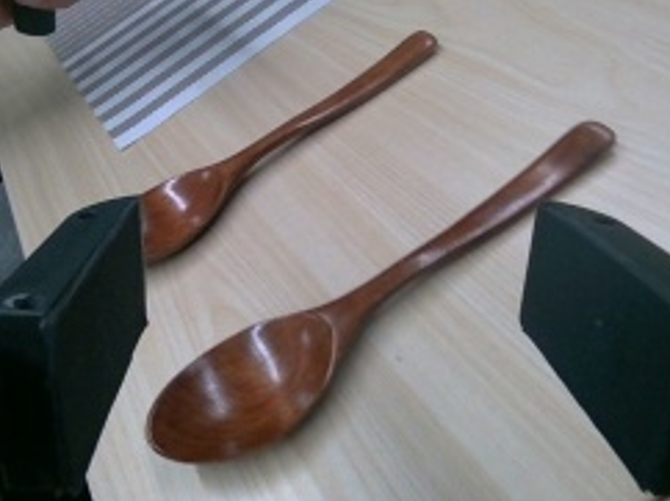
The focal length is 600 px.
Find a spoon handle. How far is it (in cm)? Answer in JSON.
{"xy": [588, 139], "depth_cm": 20.8}
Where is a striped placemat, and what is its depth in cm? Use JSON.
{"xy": [181, 12], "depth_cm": 42.0}
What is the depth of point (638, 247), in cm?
8.3
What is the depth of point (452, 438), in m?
0.168
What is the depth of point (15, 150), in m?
0.384
